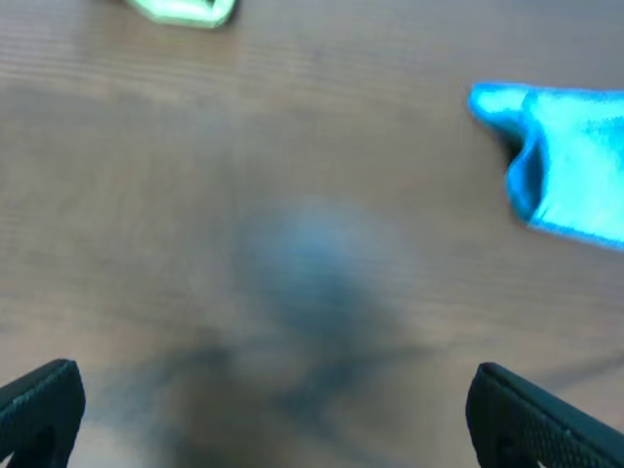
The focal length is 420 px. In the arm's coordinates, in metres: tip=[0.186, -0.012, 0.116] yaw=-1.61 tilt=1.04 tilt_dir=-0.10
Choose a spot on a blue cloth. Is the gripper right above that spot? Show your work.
Blue cloth: pixel (596, 170)
Going straight down, the gripper lands at: (239, 449)
Error right in the picture ≈ 0.230 m
Error up in the picture ≈ 0.169 m
Picture right, in the arm's axes = (cos(yaw), sin(yaw)) = (cos(-1.61), sin(-1.61)) = (-0.039, -0.999)
Picture up, in the arm's axes = (-sin(yaw), cos(yaw)) = (0.999, -0.039)
Move = error right × picture right + error up × picture up = 0.230 × (-0.039, -0.999) + 0.169 × (0.999, -0.039) = (0.160, -0.236) m
New position = tip + move = (0.186, -0.012) + (0.160, -0.236) = (0.346, -0.248) m
Length of the move = √(0.160² + (-0.236)²) = 0.285 m
Lined up (within 0.02 m)? 0.285 ≥ 0.02, so no
